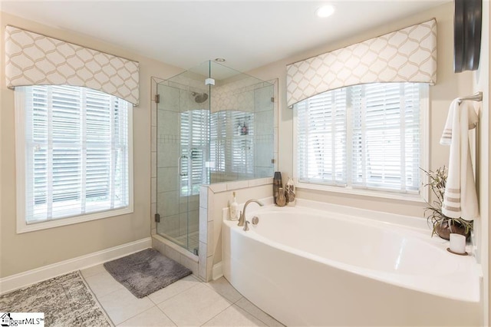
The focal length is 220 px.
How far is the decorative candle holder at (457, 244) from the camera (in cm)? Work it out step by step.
Edges: (457, 233), (457, 254)
Physical size ≈ 14.3 cm
Size in pixels = 254 - 233 = 21 px
Depth = focal length * physical size / size in pixels = 220 * 14.3 / 21 = 149.8 cm
